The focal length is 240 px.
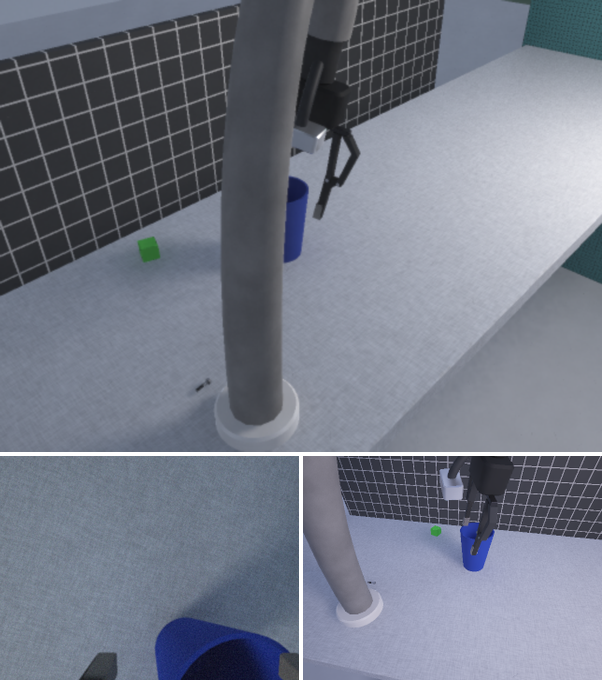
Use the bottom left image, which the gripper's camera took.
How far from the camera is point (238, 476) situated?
0.779ft

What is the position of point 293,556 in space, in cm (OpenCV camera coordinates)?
(15.3, -1.2, 24.5)

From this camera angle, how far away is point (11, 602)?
21.0cm

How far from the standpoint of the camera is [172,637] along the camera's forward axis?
174 millimetres

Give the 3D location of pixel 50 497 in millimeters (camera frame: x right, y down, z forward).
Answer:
(-84, -60, 215)

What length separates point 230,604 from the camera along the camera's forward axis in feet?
0.771

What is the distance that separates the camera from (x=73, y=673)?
8.47 inches

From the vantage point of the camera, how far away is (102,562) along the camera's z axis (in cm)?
21.9

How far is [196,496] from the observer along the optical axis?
23.1cm

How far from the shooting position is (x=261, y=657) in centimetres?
15.4

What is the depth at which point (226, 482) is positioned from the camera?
0.236m
